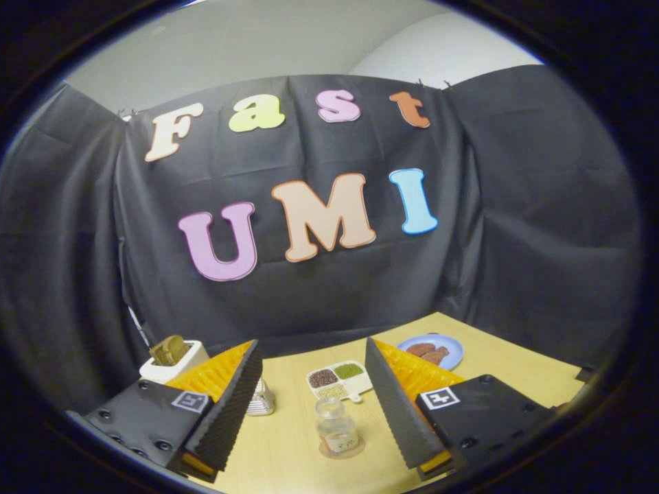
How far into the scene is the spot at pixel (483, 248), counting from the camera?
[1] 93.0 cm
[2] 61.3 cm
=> [1] 93.0 cm
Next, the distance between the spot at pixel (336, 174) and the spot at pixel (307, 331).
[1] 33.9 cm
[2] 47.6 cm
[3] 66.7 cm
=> [3] 66.7 cm
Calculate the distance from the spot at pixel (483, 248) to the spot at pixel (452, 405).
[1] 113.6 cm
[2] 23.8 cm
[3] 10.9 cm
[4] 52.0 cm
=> [1] 113.6 cm
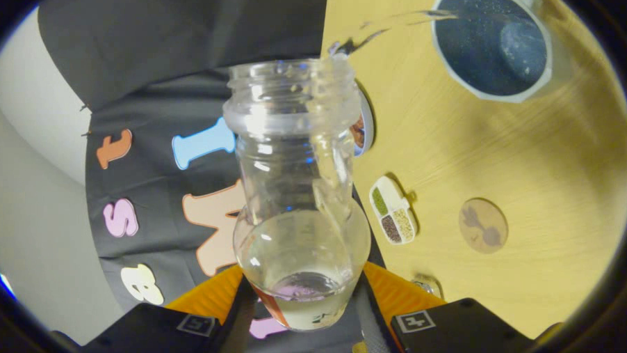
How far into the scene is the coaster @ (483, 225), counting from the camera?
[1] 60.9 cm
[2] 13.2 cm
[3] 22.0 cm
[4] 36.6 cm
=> [3] 22.0 cm
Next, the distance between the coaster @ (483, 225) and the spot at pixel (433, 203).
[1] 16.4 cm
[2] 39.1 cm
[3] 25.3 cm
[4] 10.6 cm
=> [4] 10.6 cm
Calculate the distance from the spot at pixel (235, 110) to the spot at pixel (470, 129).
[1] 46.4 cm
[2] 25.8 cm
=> [2] 25.8 cm
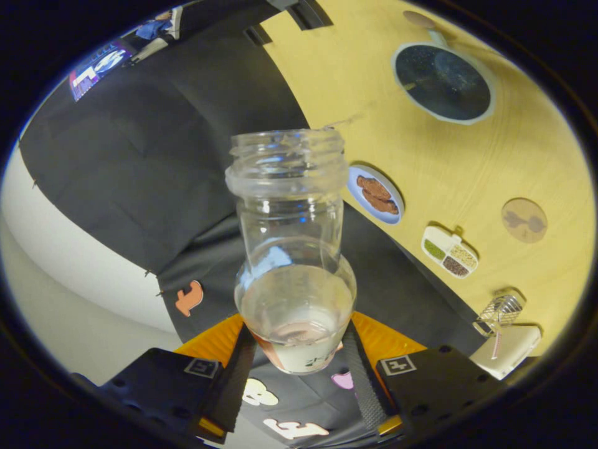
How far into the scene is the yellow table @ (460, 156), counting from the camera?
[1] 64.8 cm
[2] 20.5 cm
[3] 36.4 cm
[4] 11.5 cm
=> [2] 20.5 cm
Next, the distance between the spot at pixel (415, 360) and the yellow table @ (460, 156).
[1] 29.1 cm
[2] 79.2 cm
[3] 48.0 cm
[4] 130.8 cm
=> [1] 29.1 cm
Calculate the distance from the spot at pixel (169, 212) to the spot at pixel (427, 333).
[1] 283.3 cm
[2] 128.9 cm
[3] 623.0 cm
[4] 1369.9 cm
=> [2] 128.9 cm
